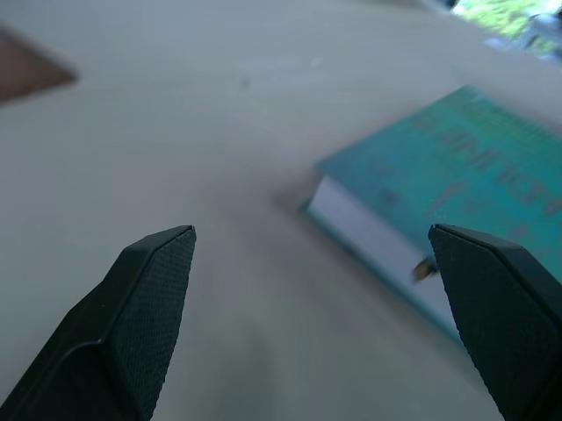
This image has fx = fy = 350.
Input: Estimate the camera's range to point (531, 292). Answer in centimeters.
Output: Approximately 6.2cm.
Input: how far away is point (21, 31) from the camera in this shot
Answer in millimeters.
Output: Approximately 241mm.
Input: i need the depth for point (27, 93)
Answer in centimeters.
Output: Roughly 19.3cm.
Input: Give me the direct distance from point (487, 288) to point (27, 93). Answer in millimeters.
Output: Approximately 238mm.
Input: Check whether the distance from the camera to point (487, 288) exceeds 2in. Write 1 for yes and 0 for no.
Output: 1
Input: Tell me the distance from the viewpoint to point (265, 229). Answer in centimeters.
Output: Approximately 17.2cm.
